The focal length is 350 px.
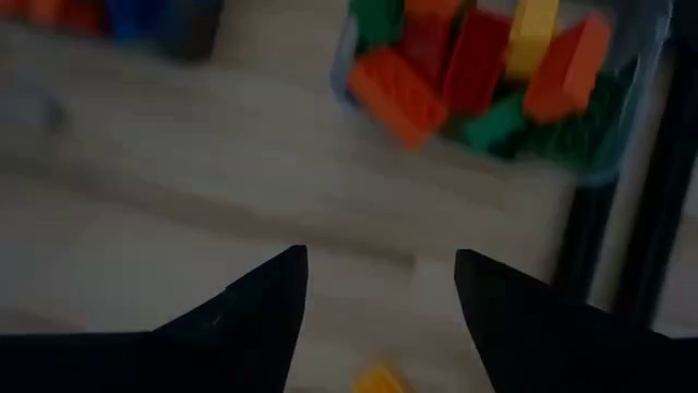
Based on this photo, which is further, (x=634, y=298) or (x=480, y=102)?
(x=634, y=298)

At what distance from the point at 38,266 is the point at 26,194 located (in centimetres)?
6.4

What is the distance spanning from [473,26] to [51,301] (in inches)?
16.04

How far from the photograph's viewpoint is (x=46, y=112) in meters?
0.309

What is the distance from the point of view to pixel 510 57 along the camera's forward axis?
23.3cm

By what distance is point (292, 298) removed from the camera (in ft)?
0.298

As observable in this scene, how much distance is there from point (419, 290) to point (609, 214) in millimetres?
167

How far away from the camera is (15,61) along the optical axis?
1.014 ft

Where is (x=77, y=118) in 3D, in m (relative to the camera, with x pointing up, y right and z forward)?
(0.071, -0.242, 0.308)

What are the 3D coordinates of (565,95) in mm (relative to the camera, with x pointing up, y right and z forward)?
(61, 125, 207)

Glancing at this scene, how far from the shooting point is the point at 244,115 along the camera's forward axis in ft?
1.003

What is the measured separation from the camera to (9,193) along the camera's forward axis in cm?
30.9

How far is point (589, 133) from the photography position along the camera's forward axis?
0.228 metres

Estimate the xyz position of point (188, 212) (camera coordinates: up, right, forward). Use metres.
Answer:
(-0.011, -0.143, 0.306)

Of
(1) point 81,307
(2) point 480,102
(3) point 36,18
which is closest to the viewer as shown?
(2) point 480,102

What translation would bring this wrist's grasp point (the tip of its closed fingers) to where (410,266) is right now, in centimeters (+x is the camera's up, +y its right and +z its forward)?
(-3.9, 3.9, 19.4)

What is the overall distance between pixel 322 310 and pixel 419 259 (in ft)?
0.309

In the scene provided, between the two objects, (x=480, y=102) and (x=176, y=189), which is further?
(x=176, y=189)

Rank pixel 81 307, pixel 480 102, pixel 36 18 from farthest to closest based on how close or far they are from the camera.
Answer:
pixel 81 307
pixel 36 18
pixel 480 102

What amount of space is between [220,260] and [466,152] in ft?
0.757

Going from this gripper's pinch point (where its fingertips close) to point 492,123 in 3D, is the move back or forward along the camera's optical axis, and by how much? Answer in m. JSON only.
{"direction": "forward", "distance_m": 0.131}

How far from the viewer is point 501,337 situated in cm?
8.1

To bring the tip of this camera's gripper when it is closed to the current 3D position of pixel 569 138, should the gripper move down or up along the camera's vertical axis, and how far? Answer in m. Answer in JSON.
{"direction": "up", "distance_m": 0.059}

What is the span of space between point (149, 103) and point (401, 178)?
229 mm

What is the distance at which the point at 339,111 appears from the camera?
0.305 metres

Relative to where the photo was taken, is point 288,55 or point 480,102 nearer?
point 480,102

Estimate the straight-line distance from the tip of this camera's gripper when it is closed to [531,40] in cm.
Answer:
19.1
